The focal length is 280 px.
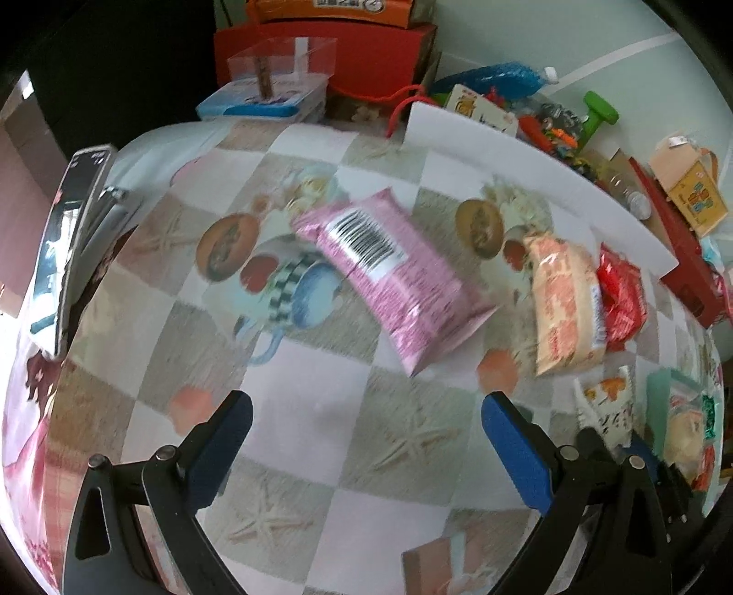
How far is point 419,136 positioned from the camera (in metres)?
0.225

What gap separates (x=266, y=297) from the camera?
0.152m

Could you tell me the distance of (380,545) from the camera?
0.109 metres

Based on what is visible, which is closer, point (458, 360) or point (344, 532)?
point (344, 532)

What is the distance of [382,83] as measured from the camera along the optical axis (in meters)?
0.263

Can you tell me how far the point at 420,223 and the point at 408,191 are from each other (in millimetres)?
29

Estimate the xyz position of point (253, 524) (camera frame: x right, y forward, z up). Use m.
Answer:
(-0.057, 0.106, -0.107)

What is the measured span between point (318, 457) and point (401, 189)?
178 mm

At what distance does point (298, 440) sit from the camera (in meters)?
0.127

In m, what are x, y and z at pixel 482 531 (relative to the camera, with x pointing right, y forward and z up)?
(0.066, 0.114, -0.123)

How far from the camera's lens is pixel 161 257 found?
0.477 ft

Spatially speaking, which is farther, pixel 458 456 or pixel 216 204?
pixel 216 204

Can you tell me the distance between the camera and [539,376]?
153 millimetres

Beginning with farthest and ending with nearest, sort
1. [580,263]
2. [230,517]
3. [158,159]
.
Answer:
[158,159]
[580,263]
[230,517]

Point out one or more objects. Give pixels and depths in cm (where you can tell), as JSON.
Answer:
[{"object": "phone", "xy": [68, 247]}, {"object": "pink packet", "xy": [390, 274], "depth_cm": 12.8}]

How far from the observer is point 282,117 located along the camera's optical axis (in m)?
0.235

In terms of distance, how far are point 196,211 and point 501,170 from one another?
0.266m

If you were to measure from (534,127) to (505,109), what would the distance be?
0.180ft
